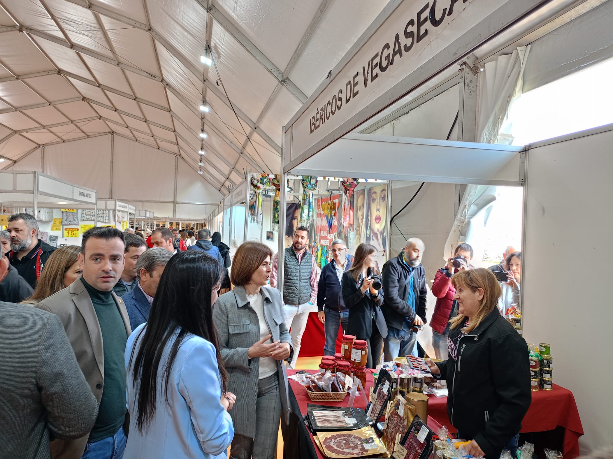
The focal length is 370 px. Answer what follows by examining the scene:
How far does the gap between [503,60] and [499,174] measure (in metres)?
1.34

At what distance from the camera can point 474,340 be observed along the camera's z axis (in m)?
1.73

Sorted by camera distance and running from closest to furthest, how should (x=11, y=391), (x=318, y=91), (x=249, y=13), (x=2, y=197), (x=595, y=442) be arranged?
(x=11, y=391)
(x=318, y=91)
(x=595, y=442)
(x=249, y=13)
(x=2, y=197)

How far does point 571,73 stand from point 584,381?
7.55 ft

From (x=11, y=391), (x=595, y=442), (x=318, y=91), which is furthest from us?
(x=595, y=442)

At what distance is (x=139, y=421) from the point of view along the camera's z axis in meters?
1.12

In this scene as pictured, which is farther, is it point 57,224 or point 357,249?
point 57,224

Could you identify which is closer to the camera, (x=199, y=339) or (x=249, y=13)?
(x=199, y=339)

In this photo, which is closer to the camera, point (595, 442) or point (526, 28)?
point (595, 442)

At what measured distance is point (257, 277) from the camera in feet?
6.51

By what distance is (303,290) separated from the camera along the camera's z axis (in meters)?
4.28

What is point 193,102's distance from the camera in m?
9.67

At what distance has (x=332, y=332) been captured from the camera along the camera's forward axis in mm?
4039

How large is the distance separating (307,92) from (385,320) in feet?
11.3

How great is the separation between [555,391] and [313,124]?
2.31m

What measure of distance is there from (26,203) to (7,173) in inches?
110

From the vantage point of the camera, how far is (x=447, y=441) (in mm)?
1303

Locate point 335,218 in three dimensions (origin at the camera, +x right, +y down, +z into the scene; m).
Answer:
(0.39, -0.14, 4.95)

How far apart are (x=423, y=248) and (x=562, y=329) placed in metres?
1.40

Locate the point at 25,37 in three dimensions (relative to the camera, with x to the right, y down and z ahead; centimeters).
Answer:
(-738, -505, 982)

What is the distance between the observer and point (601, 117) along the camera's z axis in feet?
8.81

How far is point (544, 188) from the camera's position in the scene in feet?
9.47

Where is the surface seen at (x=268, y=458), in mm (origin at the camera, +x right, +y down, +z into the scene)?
(-194, 1158, 1883)
